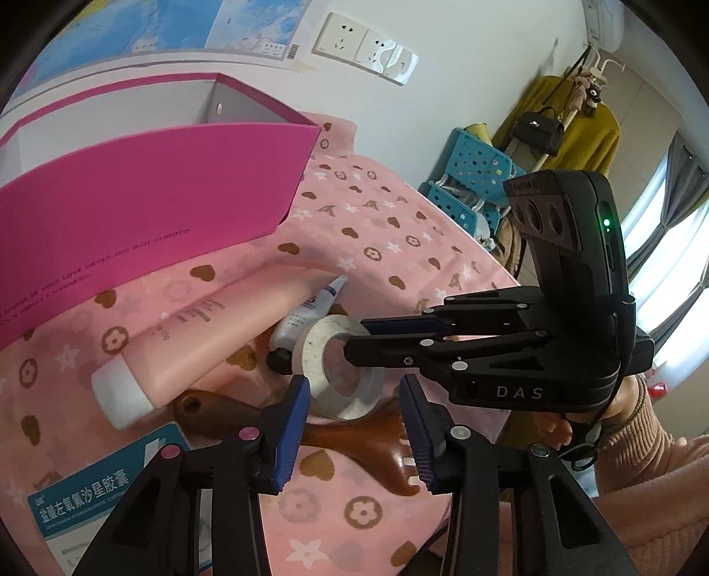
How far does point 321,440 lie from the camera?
0.433 ft

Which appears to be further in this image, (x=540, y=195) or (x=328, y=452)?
(x=328, y=452)

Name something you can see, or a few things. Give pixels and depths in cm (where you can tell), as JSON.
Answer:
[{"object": "brown wooden comb", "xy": [354, 432], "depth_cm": 13.7}, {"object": "blue-and-white medicine box", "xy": [84, 491]}]

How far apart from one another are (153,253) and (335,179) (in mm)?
272

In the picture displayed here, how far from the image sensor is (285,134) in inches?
5.93

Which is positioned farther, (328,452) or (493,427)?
(493,427)

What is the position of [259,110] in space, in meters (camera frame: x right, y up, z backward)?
(-0.093, 0.195, -0.199)

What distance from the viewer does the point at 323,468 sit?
129 millimetres

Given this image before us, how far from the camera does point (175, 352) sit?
10.5 centimetres

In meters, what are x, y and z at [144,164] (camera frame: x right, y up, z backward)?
(-0.113, 0.079, -0.096)

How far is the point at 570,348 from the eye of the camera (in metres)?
0.097

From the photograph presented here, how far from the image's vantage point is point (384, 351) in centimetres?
14.1

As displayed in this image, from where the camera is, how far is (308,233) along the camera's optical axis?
25.1cm

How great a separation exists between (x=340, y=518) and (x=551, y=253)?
176 mm

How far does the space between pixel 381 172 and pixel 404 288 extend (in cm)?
29.7

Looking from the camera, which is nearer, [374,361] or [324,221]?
[374,361]

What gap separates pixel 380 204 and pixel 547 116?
3.287 ft

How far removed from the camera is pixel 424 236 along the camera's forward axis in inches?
13.41
